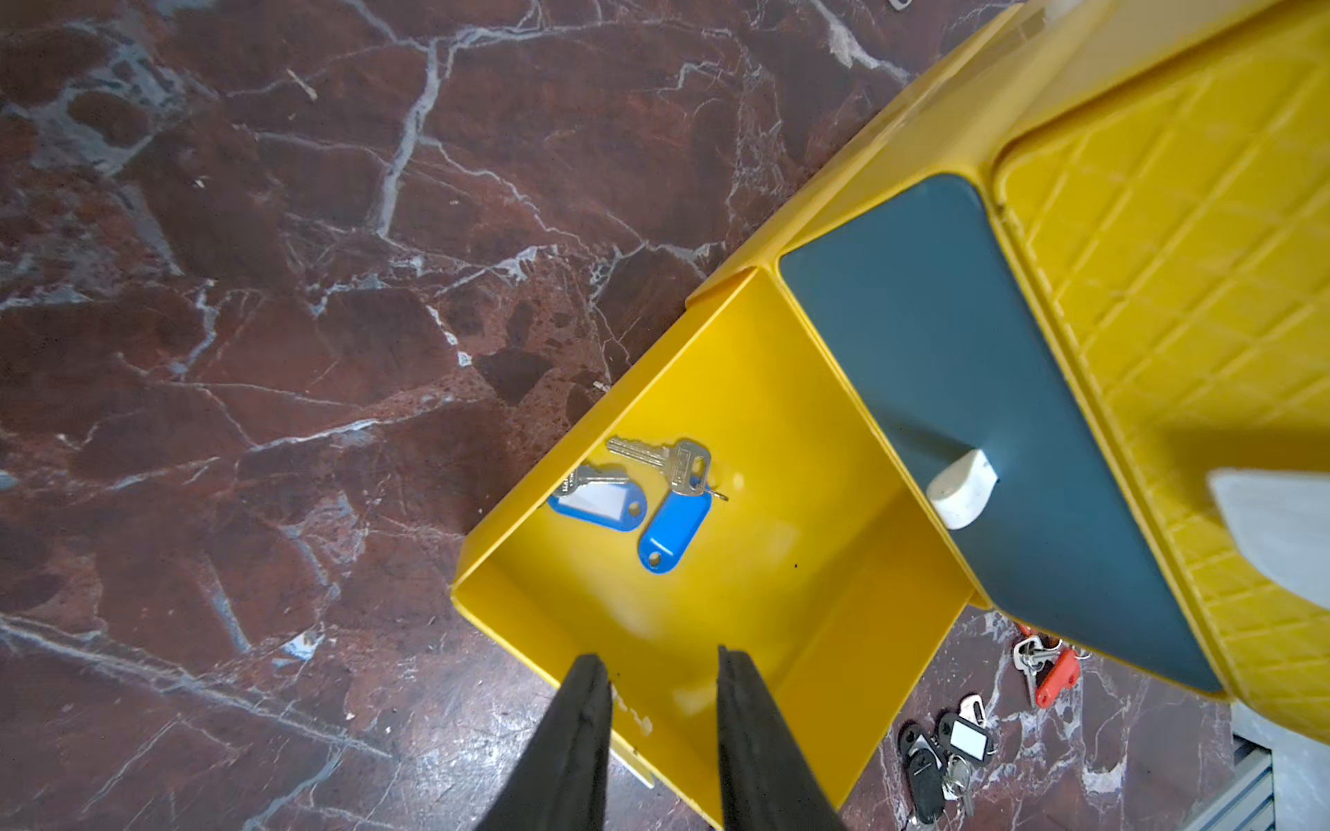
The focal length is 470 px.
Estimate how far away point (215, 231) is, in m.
0.170
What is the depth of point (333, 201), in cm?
18.3
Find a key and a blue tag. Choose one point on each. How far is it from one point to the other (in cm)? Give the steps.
Key: pixel (681, 460), depth ≈ 23.3 cm
Blue tag: pixel (681, 514), depth ≈ 23.1 cm
Offset across the image ≈ 2.5 cm
Depth offset = 23.3 - 23.1 = 0.2 cm
Total distance = sqrt(offset across the image^2 + depth offset^2) = sqrt(2.5^2 + 0.2^2) = 2.5 cm
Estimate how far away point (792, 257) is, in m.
0.156
